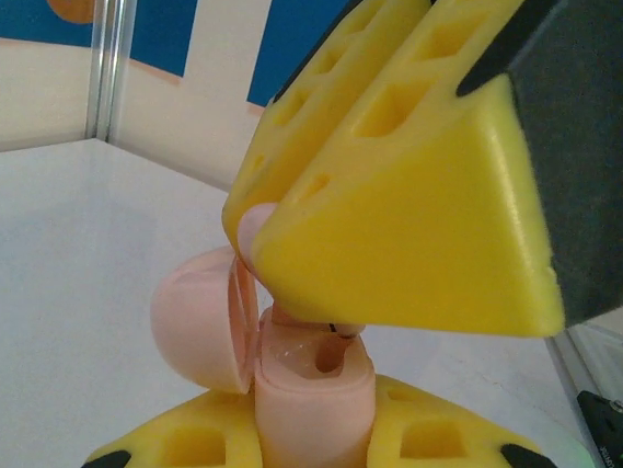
What's the depth of the spot at pixel (43, 90) in this frame (cm)? Format: JSON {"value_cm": 59.8}
What's the depth of the spot at pixel (159, 32) in this frame (cm)? Format: JSON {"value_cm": 66.0}
What's the depth of the spot at pixel (20, 116) in this frame (cm)? Format: JSON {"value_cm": 57.6}
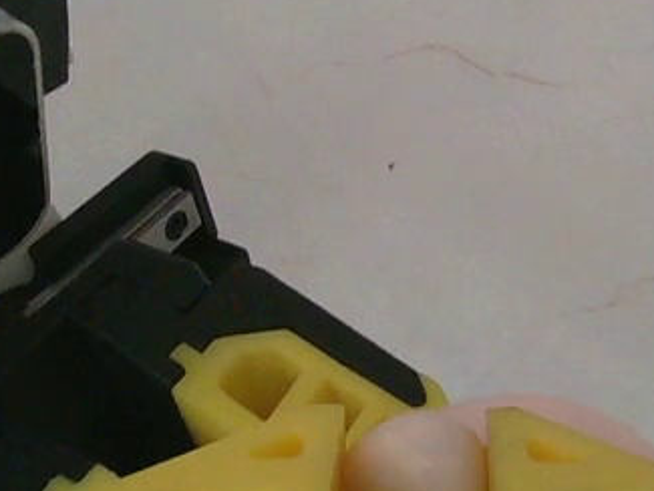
What's the depth of the spot at pixel (552, 51) in this frame (cm)? Format: JSON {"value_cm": 36.3}
What's the depth of the spot at pixel (260, 306) in this frame (cm)? Format: JSON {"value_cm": 13.4}
What's the depth of the spot at pixel (389, 35) in this frame (cm)? Format: JSON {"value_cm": 39.7}
